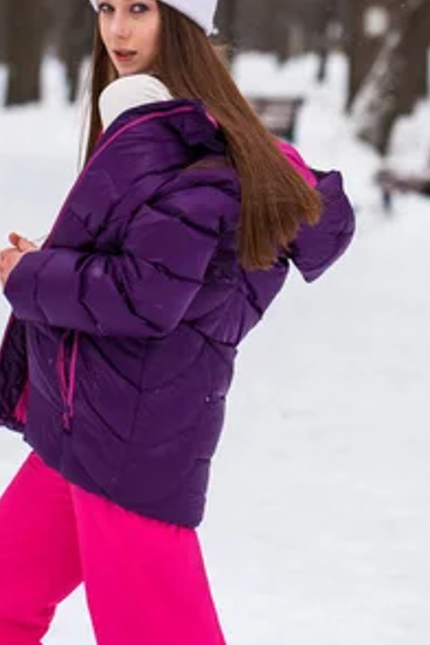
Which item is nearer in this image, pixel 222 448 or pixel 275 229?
pixel 275 229

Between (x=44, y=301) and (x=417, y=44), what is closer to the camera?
(x=44, y=301)

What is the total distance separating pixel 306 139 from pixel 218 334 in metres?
18.9

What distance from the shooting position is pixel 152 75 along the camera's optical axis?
11.1 ft

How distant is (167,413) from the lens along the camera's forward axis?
130 inches

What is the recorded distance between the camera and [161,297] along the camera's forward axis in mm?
3186

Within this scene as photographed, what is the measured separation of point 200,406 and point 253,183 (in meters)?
0.38

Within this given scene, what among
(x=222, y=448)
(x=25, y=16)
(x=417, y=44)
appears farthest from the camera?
(x=25, y=16)

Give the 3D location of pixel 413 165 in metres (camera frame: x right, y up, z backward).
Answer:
(2.07, 1.63, -21.62)

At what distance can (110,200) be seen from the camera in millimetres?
3250

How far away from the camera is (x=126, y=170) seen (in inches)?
127

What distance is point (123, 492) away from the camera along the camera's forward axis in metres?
3.30

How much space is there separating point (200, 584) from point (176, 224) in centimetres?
64

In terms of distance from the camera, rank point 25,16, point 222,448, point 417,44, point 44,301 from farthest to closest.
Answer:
point 25,16 > point 417,44 > point 222,448 > point 44,301

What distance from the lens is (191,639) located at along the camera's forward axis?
3399 mm

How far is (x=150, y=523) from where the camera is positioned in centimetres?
336

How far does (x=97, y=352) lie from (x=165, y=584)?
40 cm

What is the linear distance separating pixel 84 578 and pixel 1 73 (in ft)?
185

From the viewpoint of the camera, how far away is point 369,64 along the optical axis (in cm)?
2328

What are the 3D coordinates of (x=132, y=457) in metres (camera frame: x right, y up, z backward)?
(-0.13, -0.22, -3.30)

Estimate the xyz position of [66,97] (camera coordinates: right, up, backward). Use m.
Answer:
(-2.98, 4.52, -41.42)

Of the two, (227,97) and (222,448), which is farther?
(222,448)

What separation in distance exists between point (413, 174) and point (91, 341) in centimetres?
1510
